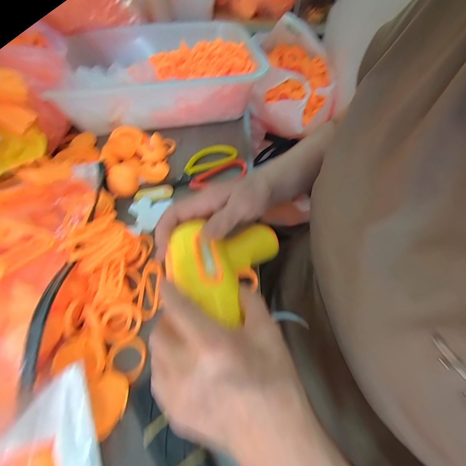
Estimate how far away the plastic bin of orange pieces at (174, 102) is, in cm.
42.2
